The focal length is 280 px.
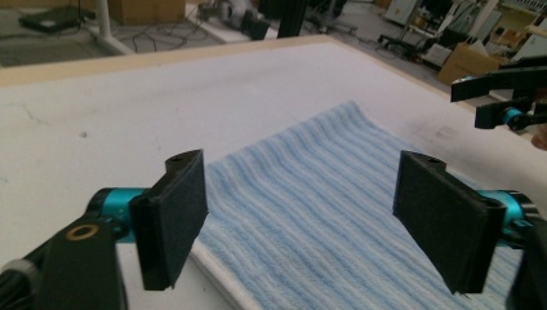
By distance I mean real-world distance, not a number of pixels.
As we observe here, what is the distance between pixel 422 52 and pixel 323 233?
3.663 meters

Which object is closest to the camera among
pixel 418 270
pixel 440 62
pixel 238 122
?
pixel 418 270

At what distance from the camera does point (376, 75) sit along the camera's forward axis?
1.671ft

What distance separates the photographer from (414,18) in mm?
3576

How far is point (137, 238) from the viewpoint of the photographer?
6.8cm

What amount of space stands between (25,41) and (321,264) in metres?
2.020

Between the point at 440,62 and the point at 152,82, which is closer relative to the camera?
the point at 152,82

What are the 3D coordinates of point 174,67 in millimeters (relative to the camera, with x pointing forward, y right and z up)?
(346, -123, 108)

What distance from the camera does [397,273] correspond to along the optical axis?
0.638 feet

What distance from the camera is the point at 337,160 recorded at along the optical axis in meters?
0.279

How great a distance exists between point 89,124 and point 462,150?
0.421 m

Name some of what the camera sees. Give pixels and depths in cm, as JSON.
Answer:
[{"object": "towel", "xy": [323, 160], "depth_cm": 27.3}]

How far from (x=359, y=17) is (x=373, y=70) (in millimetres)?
3915

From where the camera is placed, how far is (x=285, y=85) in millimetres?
383

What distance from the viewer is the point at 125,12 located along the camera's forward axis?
6.540 feet

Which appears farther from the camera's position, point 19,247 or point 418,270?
point 418,270

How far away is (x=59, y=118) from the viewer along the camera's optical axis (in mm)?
231

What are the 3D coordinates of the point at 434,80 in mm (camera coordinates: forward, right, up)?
(2802, 1614, 748)
